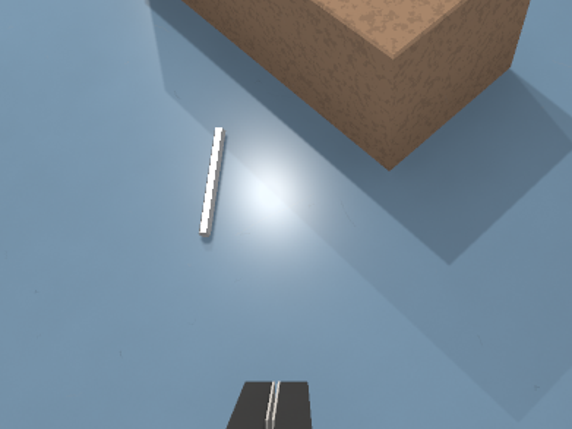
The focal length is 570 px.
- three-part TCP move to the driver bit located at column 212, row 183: Left: 1.1 in, up: 2.3 in and forward: 2.9 in.
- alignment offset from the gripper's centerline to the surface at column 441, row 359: Right: 2.1 in and up: 0.1 in.
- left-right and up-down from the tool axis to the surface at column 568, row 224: Right: 4.1 in and up: 1.8 in.
